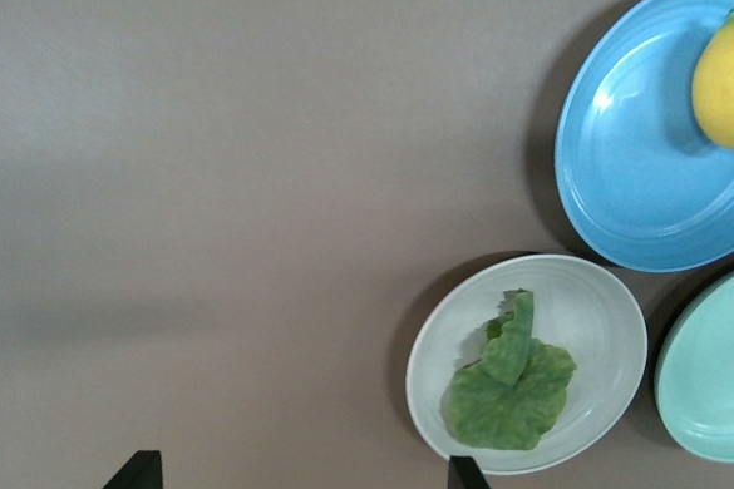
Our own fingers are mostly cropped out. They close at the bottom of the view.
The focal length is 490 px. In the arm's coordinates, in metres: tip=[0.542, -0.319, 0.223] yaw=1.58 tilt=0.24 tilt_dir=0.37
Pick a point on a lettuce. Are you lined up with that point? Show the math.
Lettuce: at (508, 390)
Going straight down, the gripper lands at: (297, 288)
Gap right in the picture ~ 0.171 m
Gap up in the picture ~ -0.094 m
Picture right, in the arm's axes = (cos(yaw), sin(yaw)) = (cos(1.58), sin(1.58)) = (-0.009, 1.000)
Picture up, in the arm's axes = (-sin(yaw), cos(yaw)) = (-1.000, -0.009)
Move = gap right * picture right + gap up * picture up = 0.171 * (-0.009, 1.000) + (-0.094) * (-1.000, -0.009) = (0.092, 0.172) m
Target = tip + move = (0.542, -0.319) + (0.092, 0.172) = (0.634, -0.147) m
Length of the move = sqrt(0.092**2 + 0.172**2) = 0.195 m
Lined up (within 0.02 m)? 0.195 >= 0.02, so no
